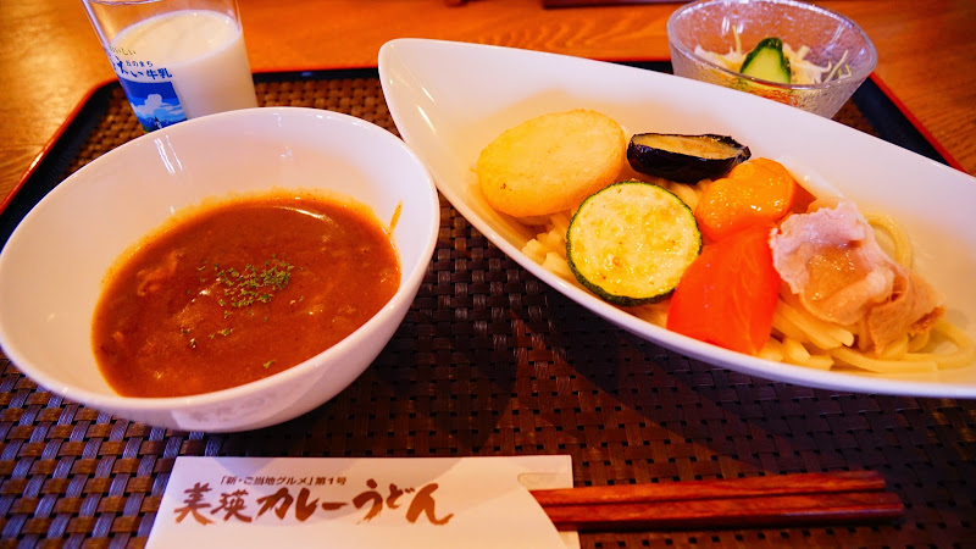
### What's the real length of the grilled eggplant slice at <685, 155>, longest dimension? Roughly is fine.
2 in.

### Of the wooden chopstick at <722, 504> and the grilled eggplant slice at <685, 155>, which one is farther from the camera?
The grilled eggplant slice.

